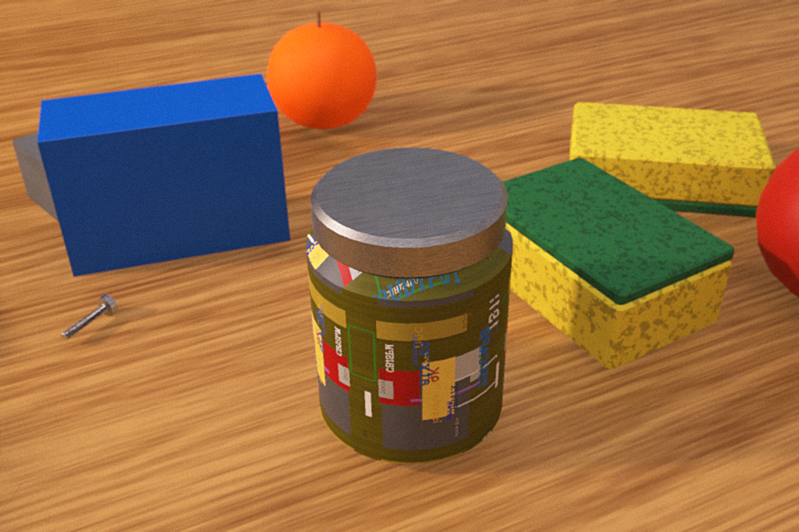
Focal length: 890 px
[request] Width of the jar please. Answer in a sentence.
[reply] The estimated width of the jar is 6.8 centimetres.
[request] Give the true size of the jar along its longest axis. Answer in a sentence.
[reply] The span of the jar along its longest direction is 11.4 centimetres.
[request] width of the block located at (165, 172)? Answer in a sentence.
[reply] A gripper closing on the block located at (165, 172) needs an opening of about 10.7 centimetres.
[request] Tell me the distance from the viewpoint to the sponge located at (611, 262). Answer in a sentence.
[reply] The image puts the sponge located at (611, 262) at a depth of 36.4 centimetres.
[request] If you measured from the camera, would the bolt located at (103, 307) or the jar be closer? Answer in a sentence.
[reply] Comparing the bolt located at (103, 307) with the jar, the nearer to the camera is the jar.
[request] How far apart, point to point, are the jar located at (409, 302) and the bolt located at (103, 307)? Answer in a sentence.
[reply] The straight-line distance between the jar located at (409, 302) and the bolt located at (103, 307) is 18.3 centimetres.
